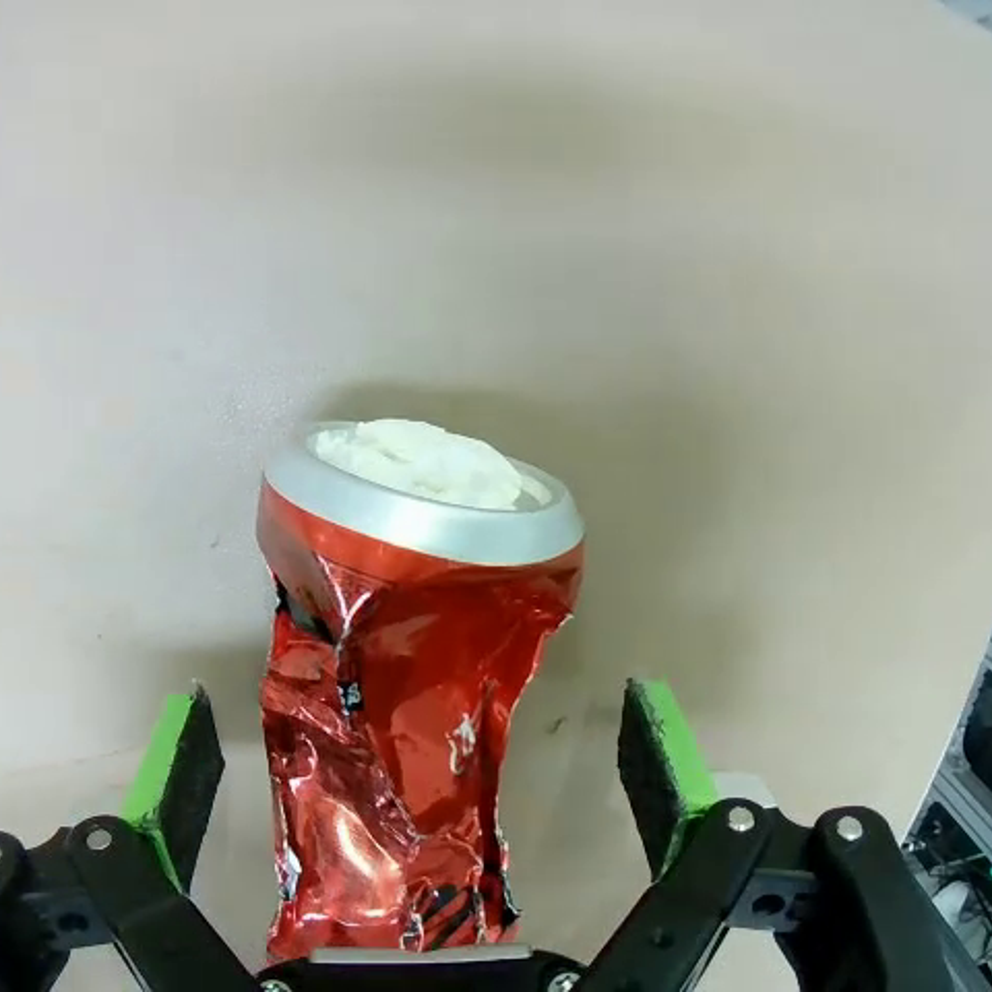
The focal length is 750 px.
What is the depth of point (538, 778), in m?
0.17
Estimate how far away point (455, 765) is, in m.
0.12
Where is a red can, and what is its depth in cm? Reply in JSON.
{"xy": [420, 610], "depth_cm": 10.5}
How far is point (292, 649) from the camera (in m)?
0.12
